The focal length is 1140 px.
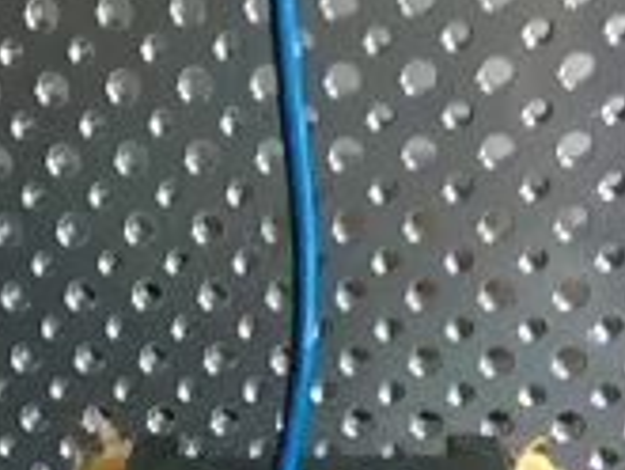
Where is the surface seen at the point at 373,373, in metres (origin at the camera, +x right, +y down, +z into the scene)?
(0.018, 0.040, 0.326)

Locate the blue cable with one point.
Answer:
(301, 233)

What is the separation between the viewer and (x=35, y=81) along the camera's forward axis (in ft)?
1.036

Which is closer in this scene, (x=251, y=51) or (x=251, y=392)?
(x=251, y=51)

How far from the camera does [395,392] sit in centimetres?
33.0

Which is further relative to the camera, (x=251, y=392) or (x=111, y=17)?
(x=251, y=392)

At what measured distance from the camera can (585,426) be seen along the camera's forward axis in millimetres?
322

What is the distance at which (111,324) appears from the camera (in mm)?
335

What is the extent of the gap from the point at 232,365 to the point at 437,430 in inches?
2.48

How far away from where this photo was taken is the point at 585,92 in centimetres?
29.7

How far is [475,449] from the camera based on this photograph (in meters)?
0.123

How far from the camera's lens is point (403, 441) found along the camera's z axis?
331 mm

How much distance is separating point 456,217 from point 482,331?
3.4 cm

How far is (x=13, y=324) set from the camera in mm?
337

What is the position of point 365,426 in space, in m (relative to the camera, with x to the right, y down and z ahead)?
(0.016, 0.057, 0.334)

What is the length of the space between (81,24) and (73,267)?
68mm

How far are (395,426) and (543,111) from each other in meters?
0.098
